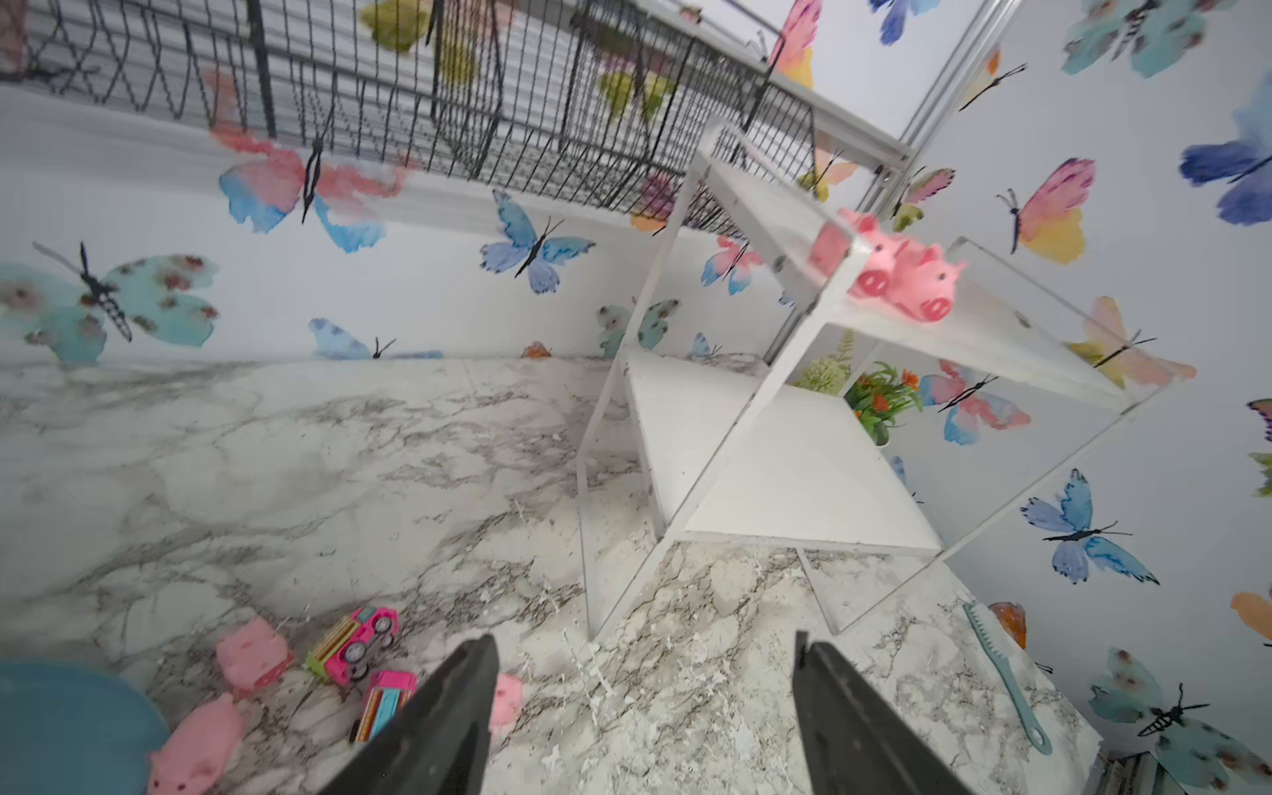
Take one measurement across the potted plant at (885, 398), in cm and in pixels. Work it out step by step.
Real size ≈ 6.8 cm
Edges: (862, 375), (899, 413)
Size in pixels = √((899 − 862)² + (413 − 375)²) = 53 px
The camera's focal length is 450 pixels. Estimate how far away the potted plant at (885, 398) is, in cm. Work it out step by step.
Distance = focal length × real size ÷ size in pixels = 450 × 6.8 ÷ 53 = 57.7 cm
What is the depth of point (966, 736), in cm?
47.9
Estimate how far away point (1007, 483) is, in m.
0.66
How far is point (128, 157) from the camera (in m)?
0.33
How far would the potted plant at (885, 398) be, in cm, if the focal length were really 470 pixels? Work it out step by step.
Distance = focal length × real size ÷ size in pixels = 470 × 6.8 ÷ 53 = 60.3 cm
